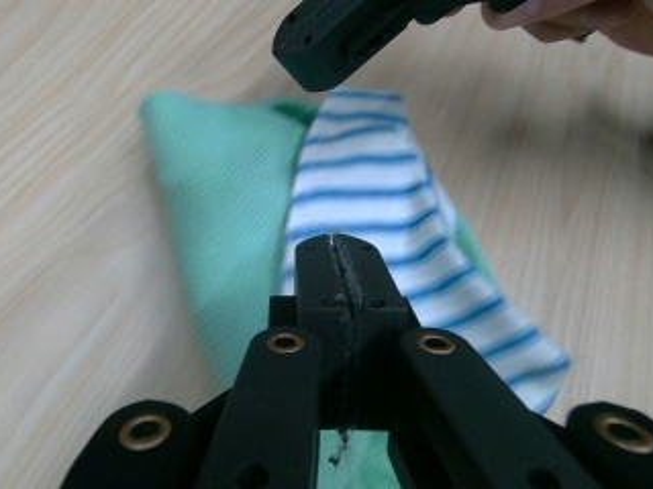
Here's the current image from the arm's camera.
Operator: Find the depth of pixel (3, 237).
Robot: The depth is 15.8 centimeters.
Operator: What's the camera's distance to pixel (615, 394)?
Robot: About 18.9 centimeters from the camera.
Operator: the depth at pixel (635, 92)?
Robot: Depth: 30.3 centimeters.
